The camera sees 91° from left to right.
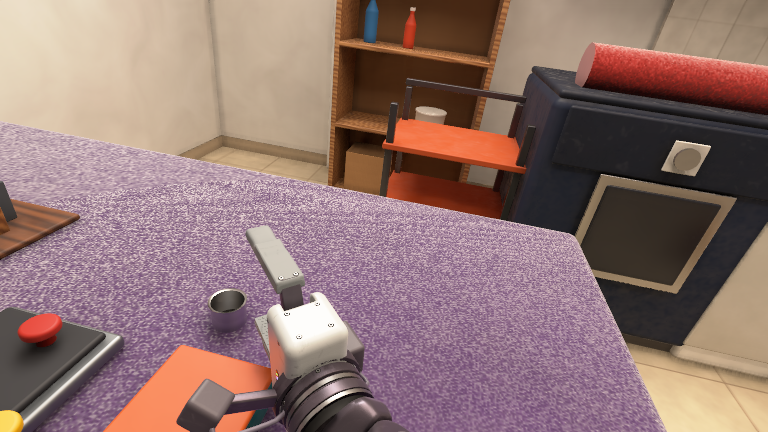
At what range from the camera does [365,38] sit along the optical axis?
2096mm

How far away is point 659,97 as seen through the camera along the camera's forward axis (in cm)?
125.7

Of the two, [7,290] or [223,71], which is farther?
[223,71]

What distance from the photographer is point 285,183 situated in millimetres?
901

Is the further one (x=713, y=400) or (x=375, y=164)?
(x=375, y=164)

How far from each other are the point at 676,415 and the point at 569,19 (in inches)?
80.27

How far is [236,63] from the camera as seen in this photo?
272.4 centimetres

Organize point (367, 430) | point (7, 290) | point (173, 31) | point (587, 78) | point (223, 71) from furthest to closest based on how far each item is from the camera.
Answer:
1. point (223, 71)
2. point (173, 31)
3. point (587, 78)
4. point (7, 290)
5. point (367, 430)

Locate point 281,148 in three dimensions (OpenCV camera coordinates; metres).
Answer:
(-0.801, -0.527, 2.951)

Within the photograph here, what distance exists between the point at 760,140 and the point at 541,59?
140.1 cm

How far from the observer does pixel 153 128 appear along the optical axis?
231.6cm

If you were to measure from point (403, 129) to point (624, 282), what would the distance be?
1072 mm

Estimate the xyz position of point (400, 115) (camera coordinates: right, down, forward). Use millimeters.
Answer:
(108, -658, 2472)

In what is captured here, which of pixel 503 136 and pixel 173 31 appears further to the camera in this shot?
pixel 173 31

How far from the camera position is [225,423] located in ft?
1.144

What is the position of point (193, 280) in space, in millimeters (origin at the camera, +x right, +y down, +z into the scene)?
(-289, 98, 573)

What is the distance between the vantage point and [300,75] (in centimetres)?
266.9

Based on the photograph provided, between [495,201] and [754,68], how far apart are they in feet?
3.172

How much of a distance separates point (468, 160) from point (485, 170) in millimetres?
1321

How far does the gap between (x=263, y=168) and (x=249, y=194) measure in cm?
204.3

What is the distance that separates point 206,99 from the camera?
275.3 centimetres

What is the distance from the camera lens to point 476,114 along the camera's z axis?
82.63 inches

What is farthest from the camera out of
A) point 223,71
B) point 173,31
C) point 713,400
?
point 223,71
